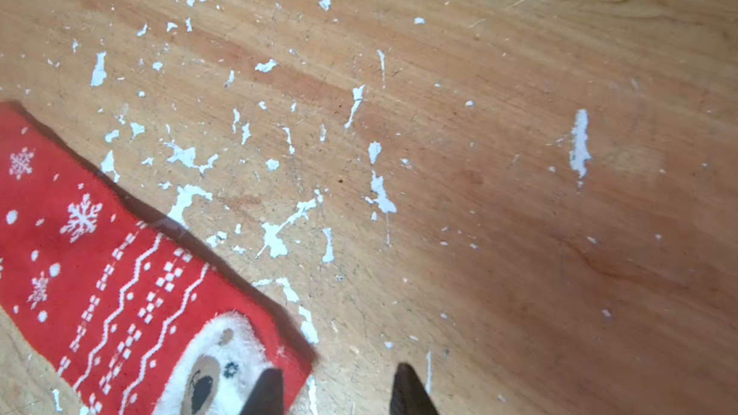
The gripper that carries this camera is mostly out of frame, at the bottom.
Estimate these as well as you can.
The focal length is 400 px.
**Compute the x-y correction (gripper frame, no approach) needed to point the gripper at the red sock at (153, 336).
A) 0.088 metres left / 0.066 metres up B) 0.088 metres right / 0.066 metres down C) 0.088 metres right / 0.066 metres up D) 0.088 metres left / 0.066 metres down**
D) 0.088 metres left / 0.066 metres down

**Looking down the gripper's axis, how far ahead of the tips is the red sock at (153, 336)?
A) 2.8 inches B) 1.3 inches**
A) 2.8 inches

